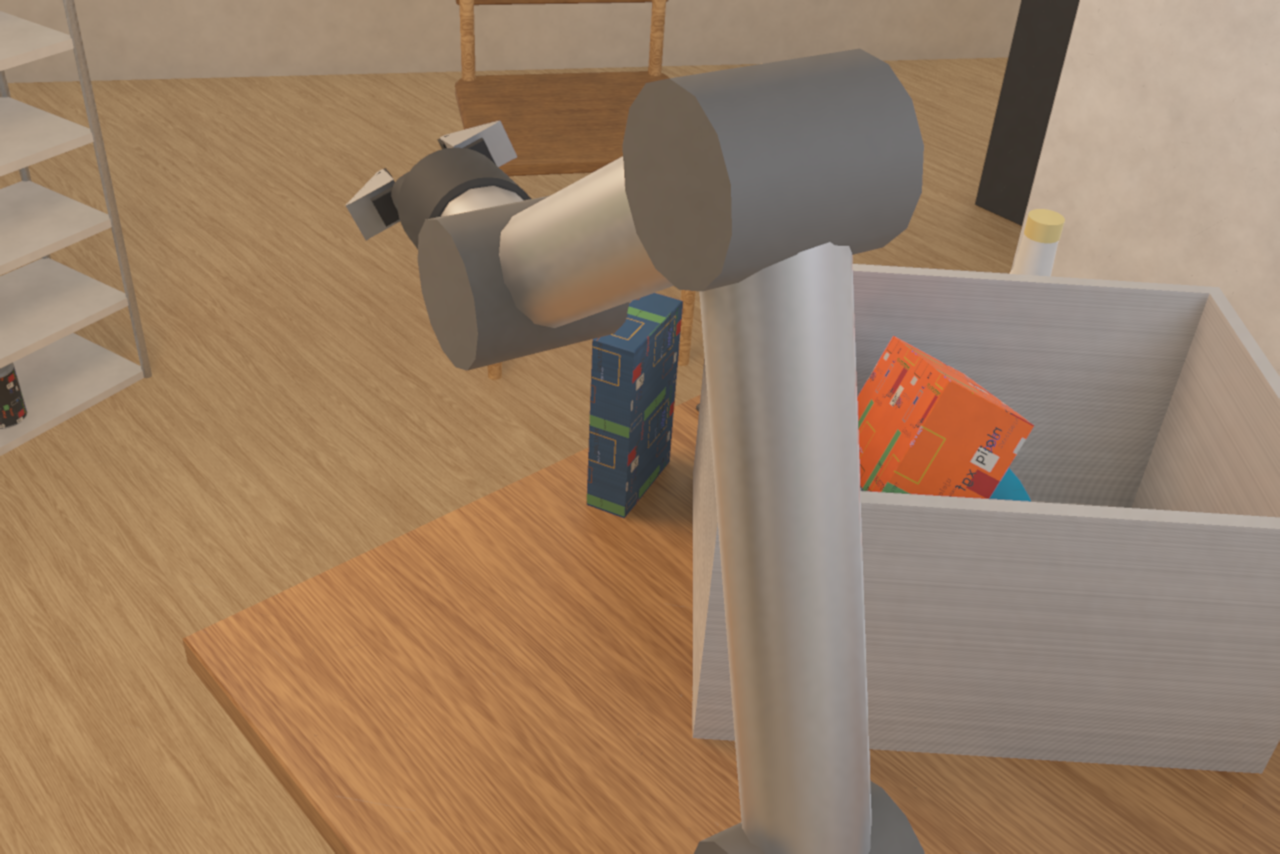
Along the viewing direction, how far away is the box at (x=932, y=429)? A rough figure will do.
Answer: 0.8 metres.
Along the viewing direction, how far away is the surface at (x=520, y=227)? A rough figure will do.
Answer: 0.6 metres.
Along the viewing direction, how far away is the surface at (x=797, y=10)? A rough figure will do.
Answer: 3.9 metres.
